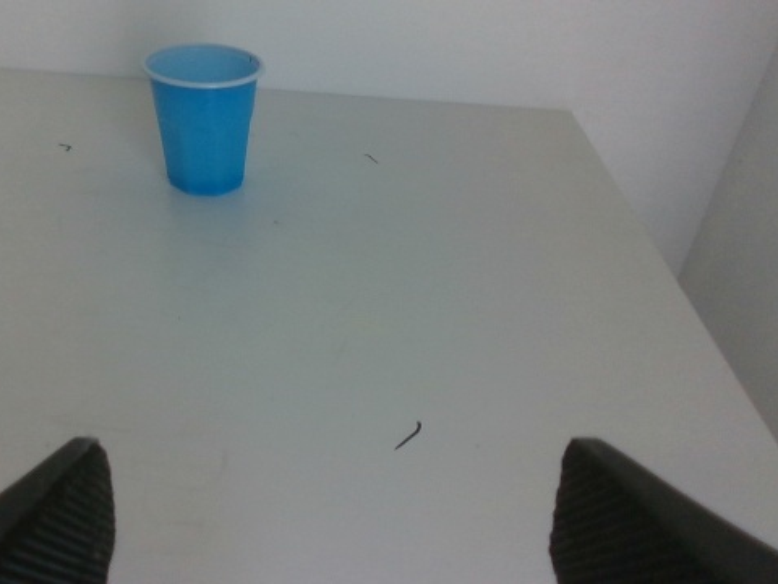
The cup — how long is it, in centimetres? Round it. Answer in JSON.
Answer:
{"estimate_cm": 10}
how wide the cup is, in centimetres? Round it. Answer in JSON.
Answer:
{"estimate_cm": 6}
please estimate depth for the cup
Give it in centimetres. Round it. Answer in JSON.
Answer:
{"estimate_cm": 45}
